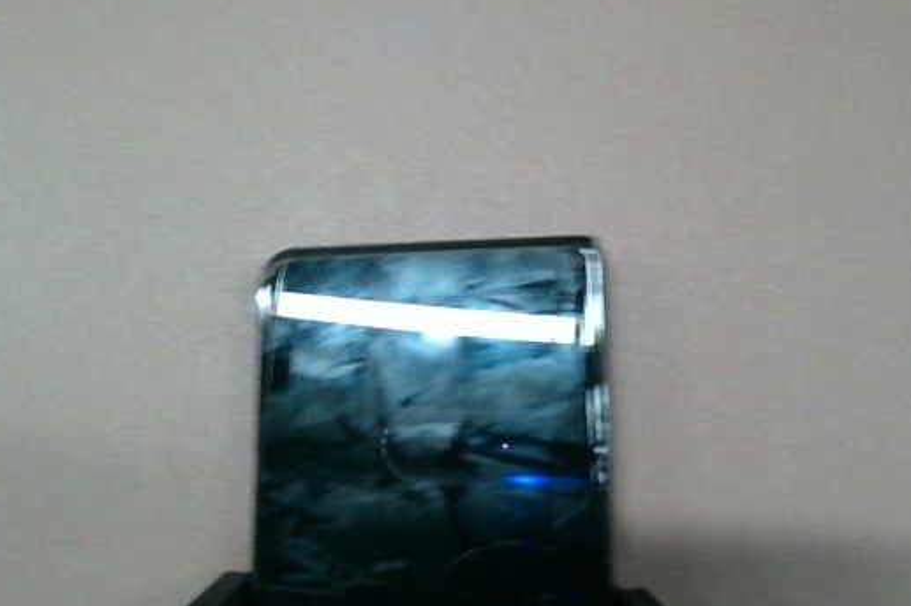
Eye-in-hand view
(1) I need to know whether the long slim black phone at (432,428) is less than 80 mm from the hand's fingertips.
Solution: yes
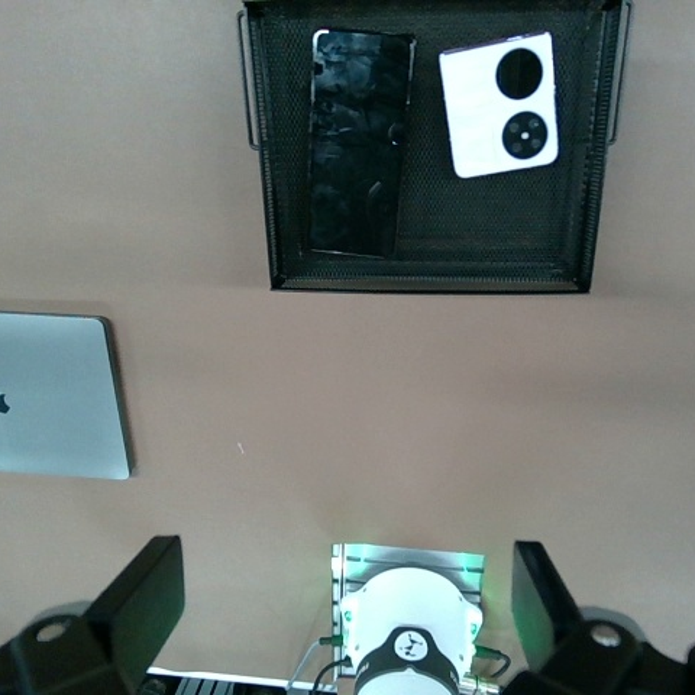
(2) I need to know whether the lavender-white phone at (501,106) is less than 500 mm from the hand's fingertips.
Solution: yes
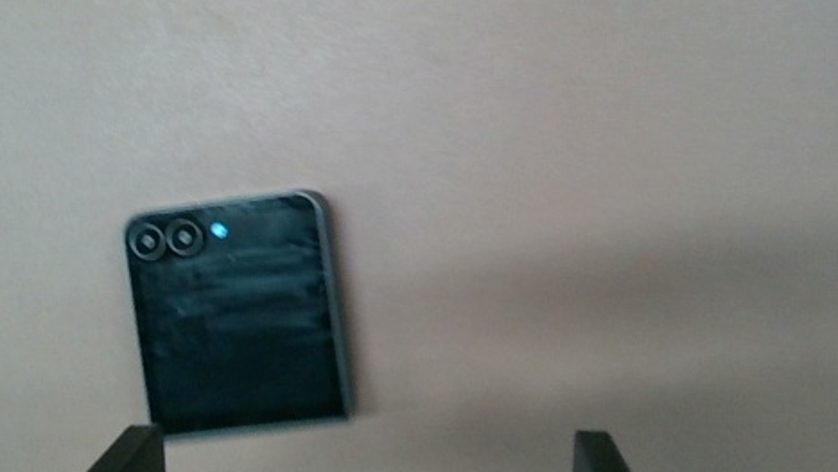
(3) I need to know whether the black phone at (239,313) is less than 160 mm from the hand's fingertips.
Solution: yes
